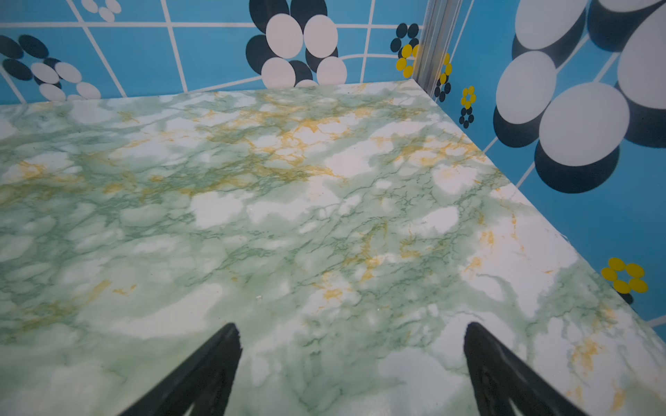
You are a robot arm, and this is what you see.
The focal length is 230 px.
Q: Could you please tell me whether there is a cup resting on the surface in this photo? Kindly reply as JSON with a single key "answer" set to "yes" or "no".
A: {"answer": "no"}
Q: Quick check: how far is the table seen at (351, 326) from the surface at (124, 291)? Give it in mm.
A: 158 millimetres
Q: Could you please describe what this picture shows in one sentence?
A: The picture shows an empty green, white and gold marble-patterned surface with two dark gripper fingers at the bottom edge, next to blue walls decorated with white lines and black, white and yellow flower shapes.
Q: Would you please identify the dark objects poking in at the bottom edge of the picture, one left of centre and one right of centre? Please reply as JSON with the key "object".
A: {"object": "gripper fingers"}
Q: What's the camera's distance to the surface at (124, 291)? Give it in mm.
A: 161 millimetres
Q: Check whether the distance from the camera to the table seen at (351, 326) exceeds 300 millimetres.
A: no
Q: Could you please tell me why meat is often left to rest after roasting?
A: Resting lets the juices settle back through the meat, so less is lost when it is carved.
